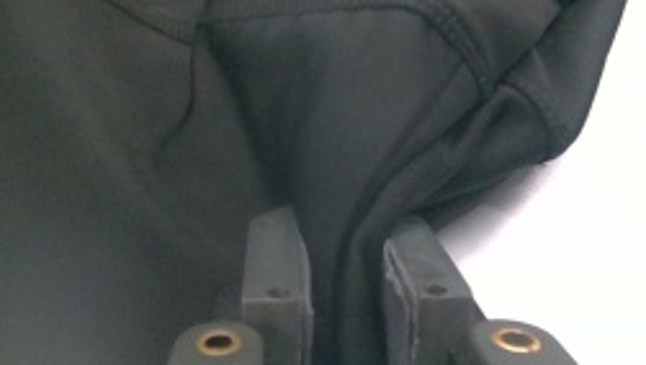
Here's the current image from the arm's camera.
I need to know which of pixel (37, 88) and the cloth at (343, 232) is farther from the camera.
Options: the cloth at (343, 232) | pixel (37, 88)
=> pixel (37, 88)
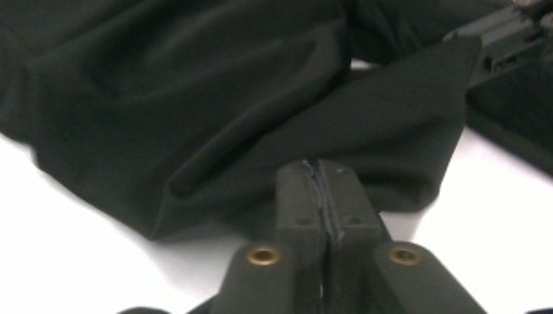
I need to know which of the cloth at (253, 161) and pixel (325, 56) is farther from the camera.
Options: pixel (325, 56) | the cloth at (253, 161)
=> pixel (325, 56)
